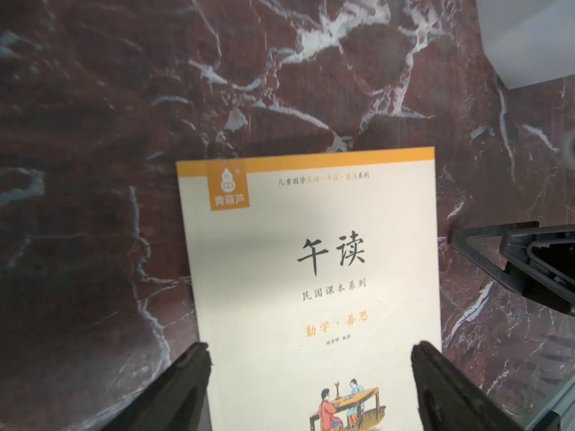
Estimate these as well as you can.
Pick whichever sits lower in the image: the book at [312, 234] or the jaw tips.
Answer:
the jaw tips
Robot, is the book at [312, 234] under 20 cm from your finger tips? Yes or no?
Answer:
yes
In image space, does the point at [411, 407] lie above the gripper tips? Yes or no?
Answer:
no
